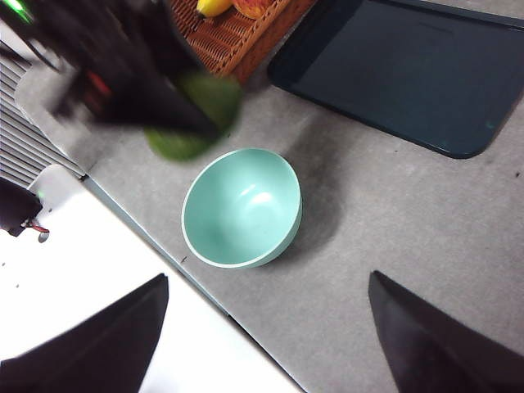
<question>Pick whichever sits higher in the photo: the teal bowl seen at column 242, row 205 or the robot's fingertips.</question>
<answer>The teal bowl seen at column 242, row 205.</answer>
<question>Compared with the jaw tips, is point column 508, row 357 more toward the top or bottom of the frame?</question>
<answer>Bottom.</answer>
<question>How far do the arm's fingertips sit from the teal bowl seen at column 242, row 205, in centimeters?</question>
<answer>27.8 centimeters.</answer>
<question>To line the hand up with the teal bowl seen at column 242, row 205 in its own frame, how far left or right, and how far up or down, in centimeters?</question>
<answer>Left: 2.8 centimeters, down: 8.2 centimeters.</answer>
